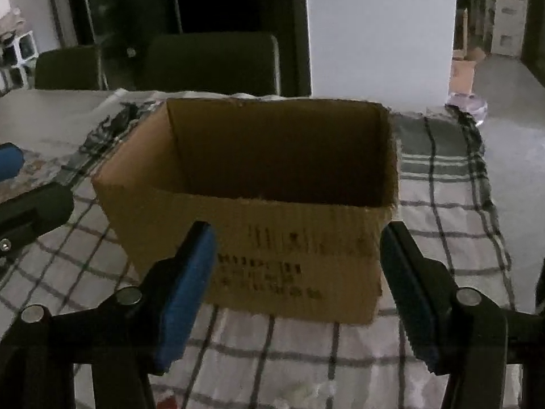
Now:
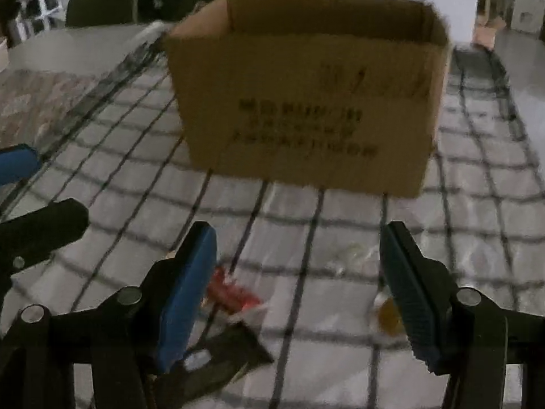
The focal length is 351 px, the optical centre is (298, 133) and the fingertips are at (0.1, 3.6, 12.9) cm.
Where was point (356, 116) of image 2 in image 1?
[295, 268]
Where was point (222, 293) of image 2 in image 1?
out of view
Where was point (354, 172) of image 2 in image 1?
[301, 307]
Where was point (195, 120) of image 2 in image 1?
[136, 253]
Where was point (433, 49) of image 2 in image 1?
[373, 213]
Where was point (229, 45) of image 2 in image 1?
[154, 202]
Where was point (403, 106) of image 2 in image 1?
[344, 261]
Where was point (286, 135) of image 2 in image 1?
[226, 278]
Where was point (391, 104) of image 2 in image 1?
[331, 259]
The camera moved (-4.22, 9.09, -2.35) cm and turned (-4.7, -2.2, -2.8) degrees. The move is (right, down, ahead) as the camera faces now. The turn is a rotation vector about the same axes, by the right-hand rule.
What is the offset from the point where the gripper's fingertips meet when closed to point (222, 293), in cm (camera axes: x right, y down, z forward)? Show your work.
In image 1: out of view, so can't triangulate
Depth ≈ 22.3 cm
Right of the camera ≈ -5.3 cm
Down from the camera ≈ 11.2 cm
Offset = (right, down, depth) − fingertips = (-5.3, 11.2, 22.3) − (0.1, 3.6, 12.9) = (-5.4, 7.6, 9.4) cm
Between the fingers? no
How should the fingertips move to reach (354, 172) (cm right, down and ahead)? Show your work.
In image 1: (301, 307)
Lens distortion: too large to triangulate
Depth ≈ 30.7 cm
Right of the camera = (x − centre x) × depth / focal length = (354 − 298) × 30.7 / 351 = 4.9 cm
Down from the camera = (y − centre y) × depth / focal length = (172 − 133) × 30.7 / 351 = 3.4 cm
Offset = (right, down, depth) − fingertips = (4.9, 3.4, 30.7) − (0.1, 3.6, 12.9) = (4.8, -0.2, 17.8) cm
Between the fingers? no
